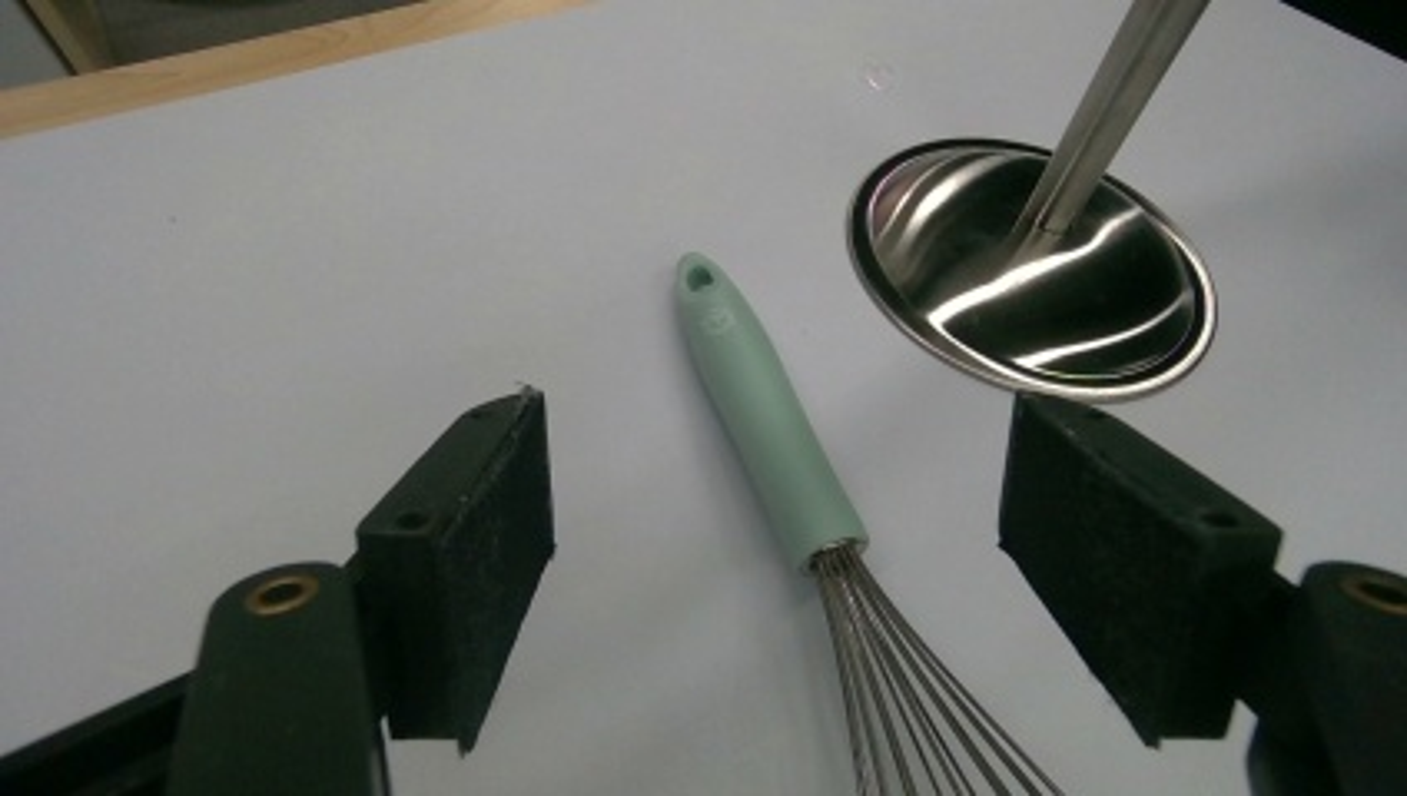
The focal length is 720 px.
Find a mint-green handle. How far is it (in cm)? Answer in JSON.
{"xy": [808, 505], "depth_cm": 19.2}
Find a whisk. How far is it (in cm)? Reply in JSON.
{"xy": [930, 747], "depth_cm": 18.2}
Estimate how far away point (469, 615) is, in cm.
7.4
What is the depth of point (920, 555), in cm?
21.4
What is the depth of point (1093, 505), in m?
0.082
